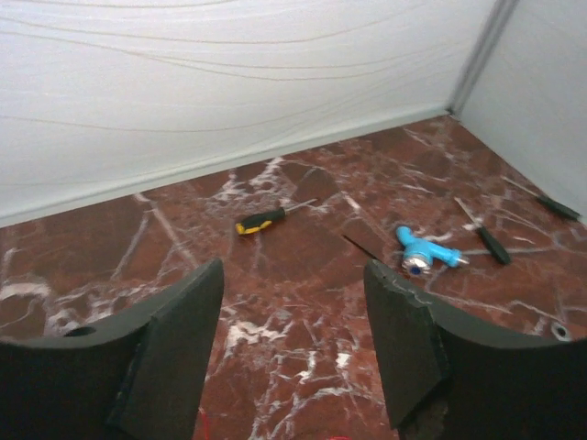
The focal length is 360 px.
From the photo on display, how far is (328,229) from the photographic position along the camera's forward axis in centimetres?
57.2

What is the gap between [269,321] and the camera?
46.5cm

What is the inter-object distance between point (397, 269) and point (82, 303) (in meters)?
0.434

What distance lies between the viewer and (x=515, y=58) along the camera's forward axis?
719 millimetres

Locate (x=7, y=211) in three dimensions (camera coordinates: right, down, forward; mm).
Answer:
(-429, -15, 531)

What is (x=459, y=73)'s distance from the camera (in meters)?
0.799

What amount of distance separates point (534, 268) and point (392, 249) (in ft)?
0.749

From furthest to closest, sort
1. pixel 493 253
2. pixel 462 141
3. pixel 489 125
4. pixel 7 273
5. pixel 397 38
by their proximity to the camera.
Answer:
pixel 489 125, pixel 462 141, pixel 397 38, pixel 493 253, pixel 7 273

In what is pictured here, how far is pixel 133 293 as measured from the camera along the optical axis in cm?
47.1

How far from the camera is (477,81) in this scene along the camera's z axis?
0.808 meters

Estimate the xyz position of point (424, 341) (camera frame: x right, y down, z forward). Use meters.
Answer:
(0.030, 0.028, 0.082)

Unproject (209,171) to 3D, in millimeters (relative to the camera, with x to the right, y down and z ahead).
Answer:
(-149, -86, 628)

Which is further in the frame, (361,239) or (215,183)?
(215,183)

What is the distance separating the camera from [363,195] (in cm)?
62.7

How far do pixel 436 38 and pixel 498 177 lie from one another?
0.966ft

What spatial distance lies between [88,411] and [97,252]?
0.507m

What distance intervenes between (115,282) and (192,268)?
101mm

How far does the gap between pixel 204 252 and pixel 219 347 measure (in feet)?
0.474

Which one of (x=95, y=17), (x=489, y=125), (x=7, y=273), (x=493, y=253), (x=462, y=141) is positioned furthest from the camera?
(x=489, y=125)

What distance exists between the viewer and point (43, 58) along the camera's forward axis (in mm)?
416

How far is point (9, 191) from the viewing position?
515 mm

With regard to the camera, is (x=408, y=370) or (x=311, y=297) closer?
(x=408, y=370)

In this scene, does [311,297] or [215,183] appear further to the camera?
[215,183]
